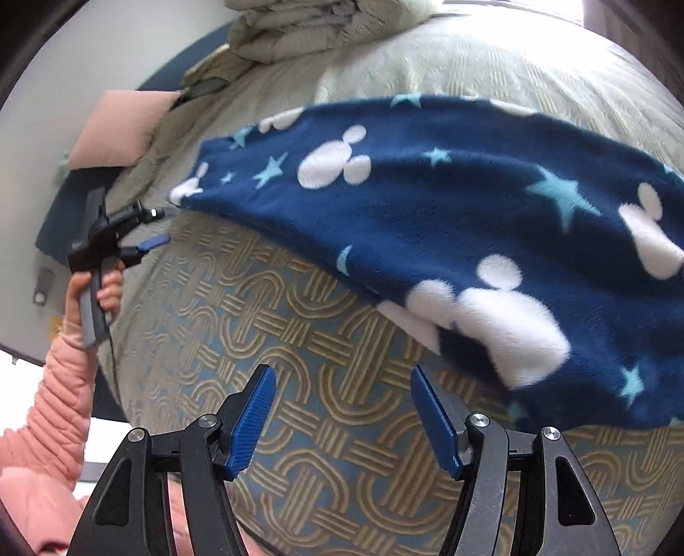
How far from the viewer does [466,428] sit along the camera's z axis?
71 millimetres

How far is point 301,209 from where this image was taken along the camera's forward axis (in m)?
0.23

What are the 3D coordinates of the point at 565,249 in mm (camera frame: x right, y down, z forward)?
(142, -33, 124)

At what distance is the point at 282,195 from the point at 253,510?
0.993ft

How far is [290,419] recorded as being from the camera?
0.19 metres

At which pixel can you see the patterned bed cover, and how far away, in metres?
(299,334), 0.218 metres

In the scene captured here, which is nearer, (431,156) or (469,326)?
(469,326)

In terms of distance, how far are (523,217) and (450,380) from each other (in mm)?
122

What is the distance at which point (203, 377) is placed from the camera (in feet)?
0.79

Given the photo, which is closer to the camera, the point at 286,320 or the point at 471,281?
the point at 471,281

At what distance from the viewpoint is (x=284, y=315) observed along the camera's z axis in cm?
23.0

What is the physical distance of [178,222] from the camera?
0.38 meters

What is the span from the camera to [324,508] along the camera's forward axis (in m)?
0.15

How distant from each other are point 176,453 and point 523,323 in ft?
0.53

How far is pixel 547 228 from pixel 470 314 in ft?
0.28

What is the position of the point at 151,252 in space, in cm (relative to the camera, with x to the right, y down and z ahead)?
(-34.9, -8.7, 38.4)

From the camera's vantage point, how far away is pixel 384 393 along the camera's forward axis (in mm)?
175
